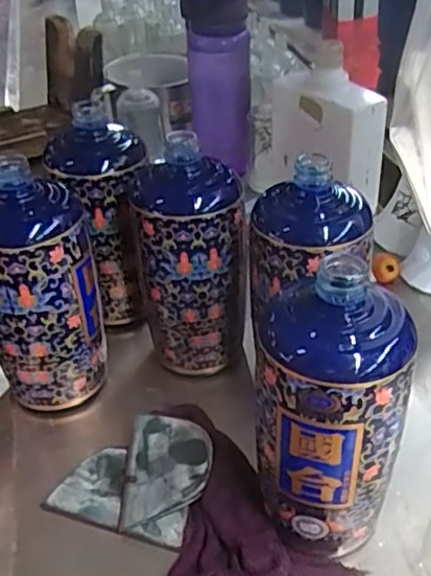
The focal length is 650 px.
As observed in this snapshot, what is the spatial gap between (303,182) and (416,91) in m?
0.091

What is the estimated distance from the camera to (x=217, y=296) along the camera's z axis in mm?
481

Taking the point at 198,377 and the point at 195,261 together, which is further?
the point at 198,377

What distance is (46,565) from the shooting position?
1.327 ft

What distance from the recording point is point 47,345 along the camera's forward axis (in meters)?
0.462

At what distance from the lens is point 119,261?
0.538 metres

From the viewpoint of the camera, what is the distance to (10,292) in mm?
432

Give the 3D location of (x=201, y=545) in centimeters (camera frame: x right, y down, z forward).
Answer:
(-0.8, 15.7, 39.6)

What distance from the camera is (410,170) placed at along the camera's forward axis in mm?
413

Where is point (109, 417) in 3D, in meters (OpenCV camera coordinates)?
(-0.084, 0.103, 0.521)

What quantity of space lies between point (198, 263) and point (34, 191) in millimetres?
119

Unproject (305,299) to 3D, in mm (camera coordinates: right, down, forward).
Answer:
(47, 6, 332)

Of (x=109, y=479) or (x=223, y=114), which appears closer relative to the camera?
(x=109, y=479)

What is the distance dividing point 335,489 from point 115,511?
157mm

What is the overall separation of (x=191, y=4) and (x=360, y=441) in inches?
22.81

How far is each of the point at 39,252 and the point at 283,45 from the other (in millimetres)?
590

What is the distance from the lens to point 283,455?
34.3cm

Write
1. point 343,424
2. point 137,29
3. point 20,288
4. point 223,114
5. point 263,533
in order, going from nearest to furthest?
point 343,424, point 263,533, point 20,288, point 223,114, point 137,29

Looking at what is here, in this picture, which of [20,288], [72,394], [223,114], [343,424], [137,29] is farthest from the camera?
[137,29]

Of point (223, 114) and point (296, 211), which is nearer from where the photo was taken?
point (296, 211)

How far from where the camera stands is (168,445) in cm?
44.4

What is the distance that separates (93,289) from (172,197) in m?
0.087

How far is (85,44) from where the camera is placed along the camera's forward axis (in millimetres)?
857
